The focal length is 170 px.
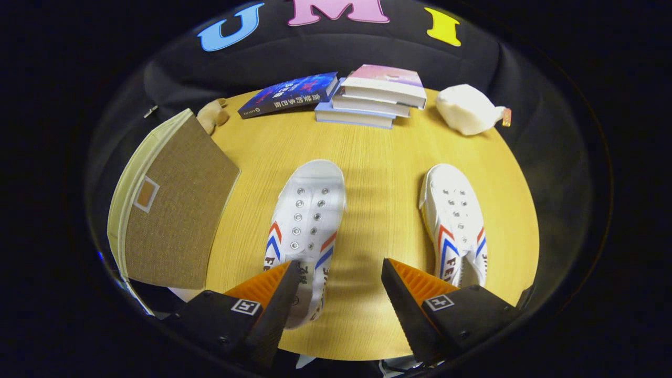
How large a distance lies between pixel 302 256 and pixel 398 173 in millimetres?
204

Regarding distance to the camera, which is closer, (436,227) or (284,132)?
(436,227)

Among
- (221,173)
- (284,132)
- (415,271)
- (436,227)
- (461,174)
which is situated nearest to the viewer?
(415,271)

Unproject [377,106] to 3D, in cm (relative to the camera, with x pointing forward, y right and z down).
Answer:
(29.2, 7.3, -20.2)

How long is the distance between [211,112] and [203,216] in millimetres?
439

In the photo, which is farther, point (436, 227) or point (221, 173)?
point (221, 173)

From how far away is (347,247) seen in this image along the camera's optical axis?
0.21 metres

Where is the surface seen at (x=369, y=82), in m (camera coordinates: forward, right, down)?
(0.272, 0.058, -0.261)

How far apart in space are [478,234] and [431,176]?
115 millimetres

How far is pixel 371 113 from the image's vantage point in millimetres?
305

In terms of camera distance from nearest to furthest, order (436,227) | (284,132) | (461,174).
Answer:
(436,227), (461,174), (284,132)

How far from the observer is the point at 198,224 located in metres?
0.19

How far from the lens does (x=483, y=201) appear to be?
224mm

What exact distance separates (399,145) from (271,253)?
11.60 inches

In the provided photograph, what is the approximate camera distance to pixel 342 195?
0.644 ft

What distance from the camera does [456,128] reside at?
0.31 meters

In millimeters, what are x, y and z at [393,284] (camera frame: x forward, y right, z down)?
(107, 39, 75)

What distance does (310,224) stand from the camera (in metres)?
0.18

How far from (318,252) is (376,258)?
81mm

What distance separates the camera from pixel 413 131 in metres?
0.33

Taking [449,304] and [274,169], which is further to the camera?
[274,169]

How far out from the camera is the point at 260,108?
36.3cm

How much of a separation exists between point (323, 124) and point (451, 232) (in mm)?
340
